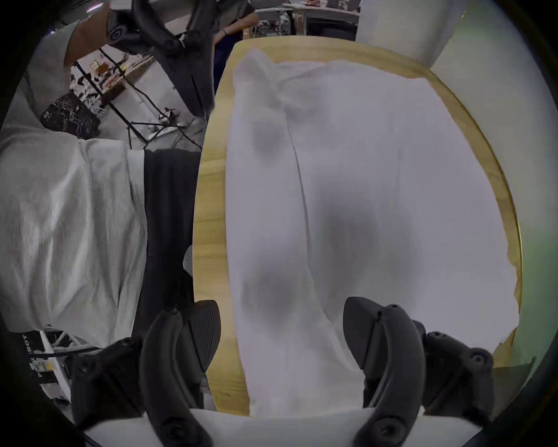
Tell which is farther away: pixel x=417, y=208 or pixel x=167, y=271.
pixel x=167, y=271
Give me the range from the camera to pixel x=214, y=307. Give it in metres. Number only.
0.098
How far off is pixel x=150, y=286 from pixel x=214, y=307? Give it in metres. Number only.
0.198
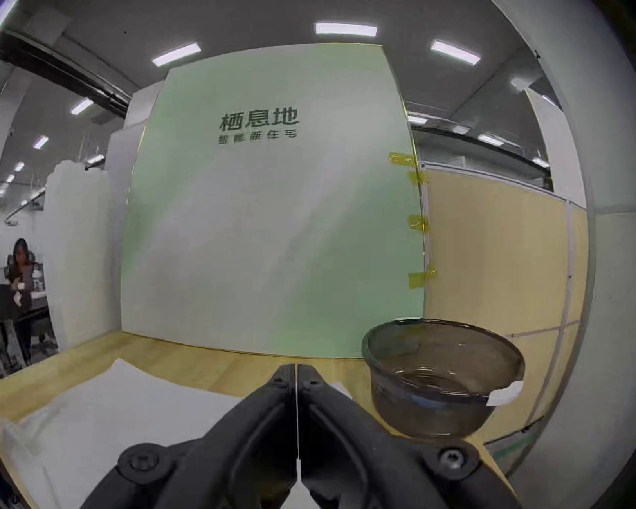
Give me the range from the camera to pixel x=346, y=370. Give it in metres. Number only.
0.591
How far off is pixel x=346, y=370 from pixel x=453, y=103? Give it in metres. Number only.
6.493
